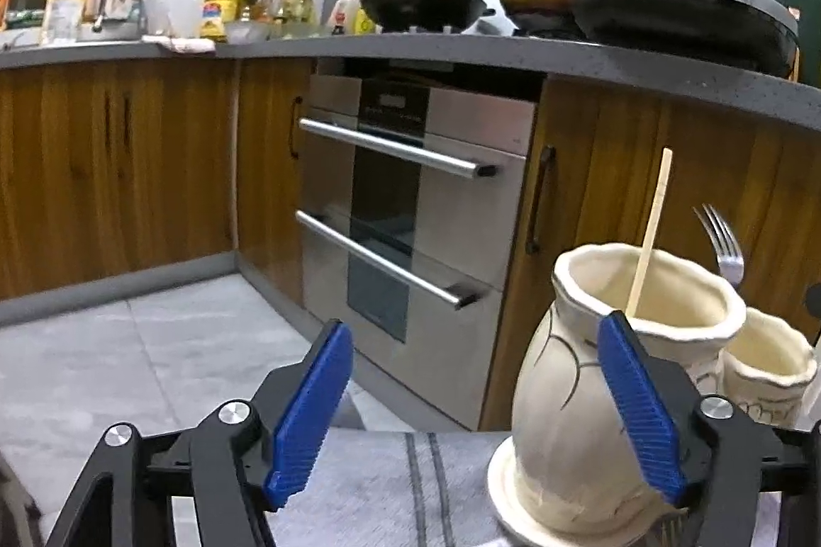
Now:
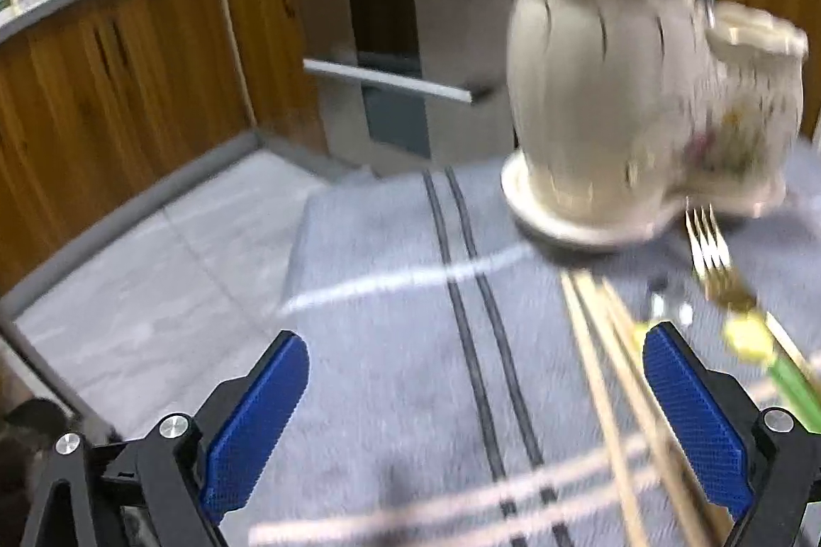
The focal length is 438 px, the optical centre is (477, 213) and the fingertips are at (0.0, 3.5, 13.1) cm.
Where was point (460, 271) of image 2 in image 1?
out of view
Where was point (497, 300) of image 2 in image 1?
out of view
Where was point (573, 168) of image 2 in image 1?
[564, 500]
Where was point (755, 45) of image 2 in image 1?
[769, 378]
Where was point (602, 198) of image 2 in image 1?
[585, 521]
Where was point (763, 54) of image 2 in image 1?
[776, 386]
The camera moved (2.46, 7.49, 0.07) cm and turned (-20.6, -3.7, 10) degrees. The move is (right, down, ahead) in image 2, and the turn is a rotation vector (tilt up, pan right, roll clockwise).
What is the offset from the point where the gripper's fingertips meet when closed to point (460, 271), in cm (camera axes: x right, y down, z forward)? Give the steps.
Same point in image 1: out of view, so can't triangulate
Estimated depth ≈ 21.9 cm
Right of the camera = (x − centre x) × depth ÷ focal length = (460 − 477) × 21.9 ÷ 438 = -0.8 cm
Down from the camera = (y − centre y) × depth ÷ focal length = (271 − 213) × 21.9 ÷ 438 = 2.9 cm
From the fingertips = (right, down, depth) − fingertips = (-0.8, 2.9, 21.9) − (0.0, 3.5, 13.1) = (-0.8, -0.6, 8.8) cm
Would closing now pinch that exact spot? no
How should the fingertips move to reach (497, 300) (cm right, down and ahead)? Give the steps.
Same point in image 1: out of view, so can't triangulate
Estimated depth ≈ 20.3 cm
Right of the camera = (x − centre x) × depth ÷ focal length = (497 − 477) × 20.3 ÷ 438 = 0.9 cm
Down from the camera = (y − centre y) × depth ÷ focal length = (300 − 213) × 20.3 ÷ 438 = 4.0 cm
From the fingertips = (right, down, depth) − fingertips = (0.9, 4.0, 20.3) − (0.0, 3.5, 13.1) = (0.9, 0.5, 7.2) cm
Would closing now pinch that exact spot? no
